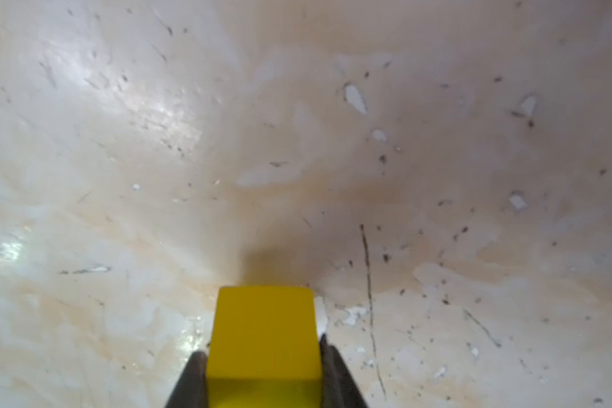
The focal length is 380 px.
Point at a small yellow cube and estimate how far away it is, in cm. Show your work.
Location: (264, 372)
Endpoints: (206, 369), (321, 371)
Size in the image = √((321 - 206)² + (371 - 369)²) = 115 px
Actual size ≈ 2.6 cm
Depth = focal length × actual size / size in the image = 380 × 2.6 / 115 = 8.6 cm
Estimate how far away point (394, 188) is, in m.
0.099
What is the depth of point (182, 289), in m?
0.117
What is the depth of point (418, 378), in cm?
12.5
